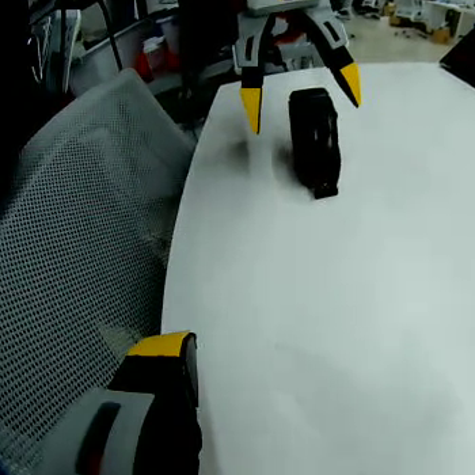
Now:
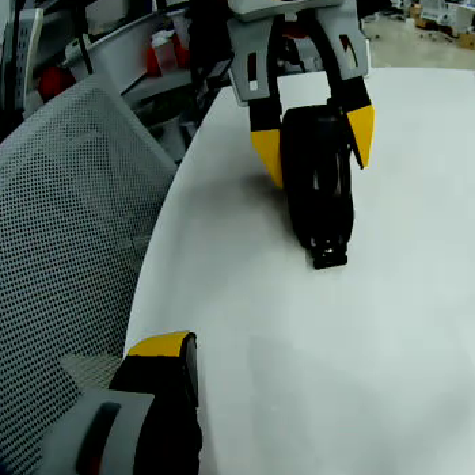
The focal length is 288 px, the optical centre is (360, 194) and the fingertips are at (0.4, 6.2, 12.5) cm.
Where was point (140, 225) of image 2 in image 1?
[166, 197]
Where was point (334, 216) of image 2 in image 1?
[328, 163]
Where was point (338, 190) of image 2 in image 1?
[330, 143]
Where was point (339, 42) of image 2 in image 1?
[325, 27]
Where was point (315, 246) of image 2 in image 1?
[314, 186]
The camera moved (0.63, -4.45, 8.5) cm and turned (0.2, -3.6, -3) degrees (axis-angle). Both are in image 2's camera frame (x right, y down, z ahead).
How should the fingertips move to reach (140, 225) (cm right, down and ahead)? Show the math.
In image 1: (166, 197)
Lens distortion: too large to triangulate
Depth by eye ≈ 23.9 cm
Right of the camera ≈ -23.3 cm
Down from the camera ≈ 3.3 cm
Offset = (right, down, depth) - fingertips = (-23.3, 3.3, 23.9) - (0.4, 6.2, 12.5) = (-23.7, -2.9, 11.4) cm
Would the fingertips close on that exact spot? no
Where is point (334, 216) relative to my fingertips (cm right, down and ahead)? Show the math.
In image 1: (328, 163)
Lens distortion: small
Corrected for the turn = (328, 163) rotated by (-0.2, 3.6, 3) degrees = (348, 163)
Shift in y = 163 - 216 = -53 px
Pixels from centre = 163 - 194 = -31 px
Depth = (focal length × move down - pixels from centre × move ahead) / shift = (288 × (-4.45) - (-31) × 8.5) / (-53) = (-1281.6 - (-263.5)) / (-53) = -1018.1 / (-53) = 19.2 cm
Right of the camera = (x - centre x) × depth / focal length = (334 - 360) × 19.2 / 288 = -1.7 cm
Down from the camera = (y - centre y) × depth / focal length = (216 - 194) × 19.2 / 288 = 1.5 cm
Offset = (right, down, depth) - fingertips = (-1.7, 1.5, 19.2) - (0.4, 6.2, 12.5) = (-2.1, -4.7, 6.7) cm
Would the fingertips close on that exact spot? no
